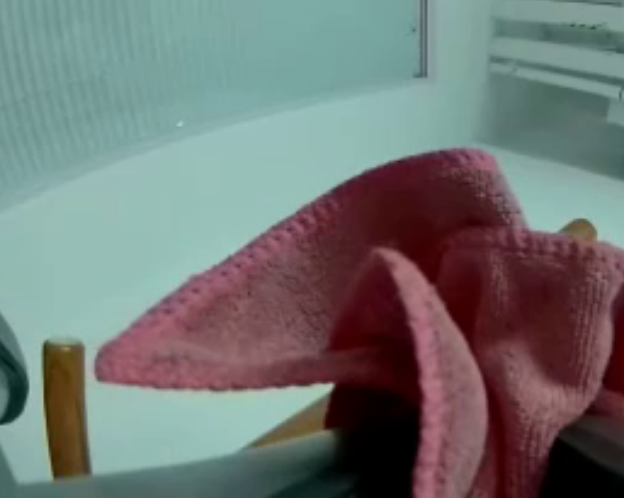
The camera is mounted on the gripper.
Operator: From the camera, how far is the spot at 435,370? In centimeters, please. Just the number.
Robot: 8.0
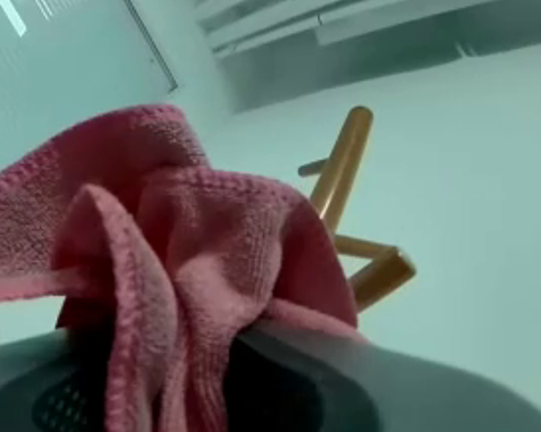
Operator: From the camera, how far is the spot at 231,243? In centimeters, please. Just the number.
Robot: 10.5
